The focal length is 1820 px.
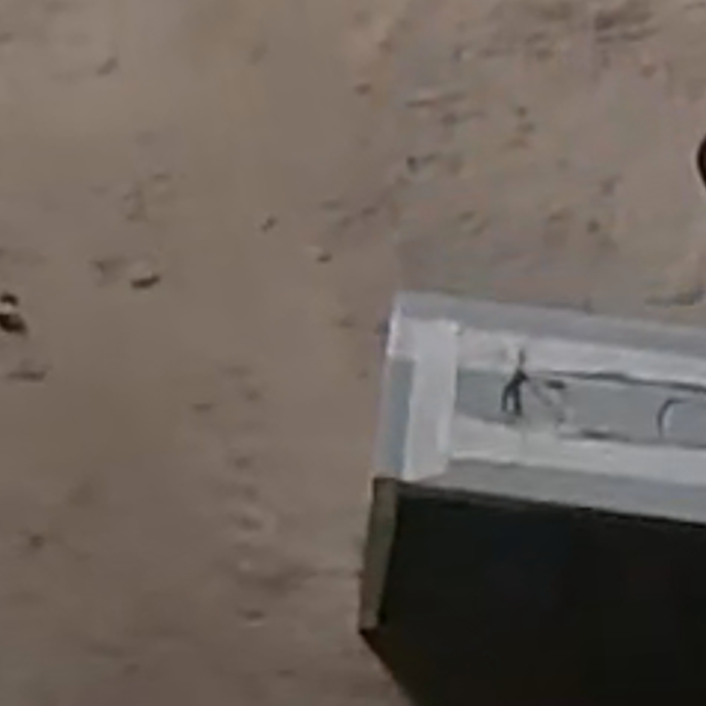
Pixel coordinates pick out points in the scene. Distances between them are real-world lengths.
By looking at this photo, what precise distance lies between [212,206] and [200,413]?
12.6cm

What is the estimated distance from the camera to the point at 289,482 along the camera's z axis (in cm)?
101.4

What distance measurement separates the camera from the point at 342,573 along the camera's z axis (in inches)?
39.23

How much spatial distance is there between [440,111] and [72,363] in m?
0.262

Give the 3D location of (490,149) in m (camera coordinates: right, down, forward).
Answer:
(0.080, -0.118, 1.085)

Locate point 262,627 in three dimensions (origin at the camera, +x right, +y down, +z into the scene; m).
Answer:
(-0.049, 0.149, 0.982)

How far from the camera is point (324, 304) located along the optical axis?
105.3 centimetres

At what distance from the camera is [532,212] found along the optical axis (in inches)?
42.21

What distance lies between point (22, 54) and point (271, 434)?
0.277m

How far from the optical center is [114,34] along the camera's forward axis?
1.100 metres

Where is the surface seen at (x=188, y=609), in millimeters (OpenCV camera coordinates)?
(-90, 140, 984)

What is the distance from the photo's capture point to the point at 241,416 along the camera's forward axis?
1.026 meters

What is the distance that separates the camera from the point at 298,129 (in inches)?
42.66

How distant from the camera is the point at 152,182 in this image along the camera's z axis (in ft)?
3.505

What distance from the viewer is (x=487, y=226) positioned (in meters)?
1.069
